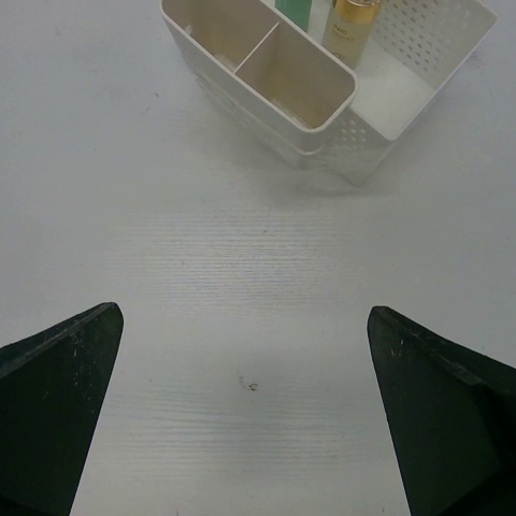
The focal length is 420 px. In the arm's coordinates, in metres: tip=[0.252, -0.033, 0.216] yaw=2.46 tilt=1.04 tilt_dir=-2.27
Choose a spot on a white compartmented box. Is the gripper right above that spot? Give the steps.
White compartmented box: at (297, 102)
Going straight down, the gripper lands at: (247, 323)
Gap right in the picture ≈ 0.034 m
Gap up in the picture ≈ 0.156 m
Picture right, in the arm's axes = (cos(yaw), sin(yaw)) = (cos(2.46), sin(2.46)) = (-0.777, 0.630)
Picture up, in the arm's axes = (-sin(yaw), cos(yaw)) = (-0.630, -0.777)
Move = gap right · picture right + gap up · picture up = 0.034 · (-0.777, 0.630) + 0.156 · (-0.630, -0.777) = (-0.125, -0.100) m
New position = tip + move = (0.252, -0.033) + (-0.125, -0.100) = (0.127, -0.133) m
Length of the move = √((-0.125)² + (-0.100)²) = 0.160 m
Lined up (within 0.02 m)? 0.160 ≥ 0.02, so no
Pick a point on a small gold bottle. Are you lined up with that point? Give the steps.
Small gold bottle: at (342, 40)
Going straight down, the gripper lands at: (247, 323)
Gap right in the picture ≈ 0.072 m
Gap up in the picture ≈ 0.218 m
Picture right, in the arm's axes = (cos(yaw), sin(yaw)) = (cos(2.46), sin(2.46)) = (-0.777, 0.630)
Picture up, in the arm's axes = (-sin(yaw), cos(yaw)) = (-0.630, -0.777)
Move = gap right · picture right + gap up · picture up = 0.072 · (-0.777, 0.630) + 0.218 · (-0.630, -0.777) = (-0.193, -0.124) m
New position = tip + move = (0.252, -0.033) + (-0.193, -0.124) = (0.059, -0.157) m
Length of the move = √((-0.193)² + (-0.124)²) = 0.229 m
Lined up (within 0.02 m)? 0.229 ≥ 0.02, so no
